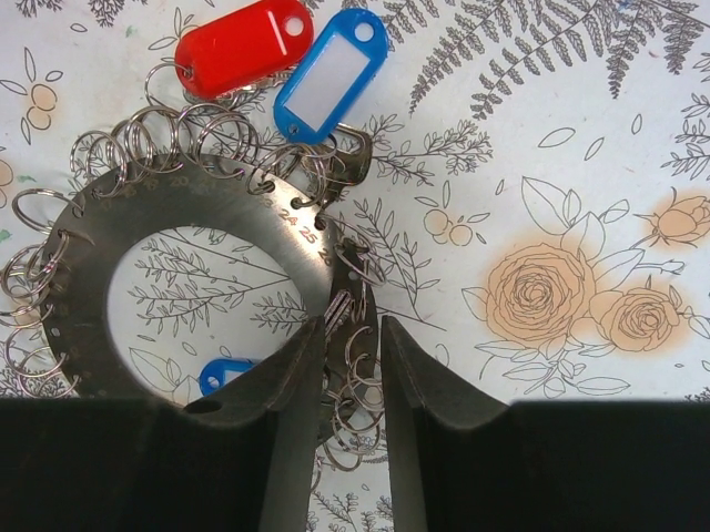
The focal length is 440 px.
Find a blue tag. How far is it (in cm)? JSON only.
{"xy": [346, 55], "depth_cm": 14.5}
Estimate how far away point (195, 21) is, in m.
0.146
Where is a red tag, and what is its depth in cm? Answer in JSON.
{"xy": [264, 38], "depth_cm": 14.2}
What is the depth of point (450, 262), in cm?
16.4
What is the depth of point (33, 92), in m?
0.157
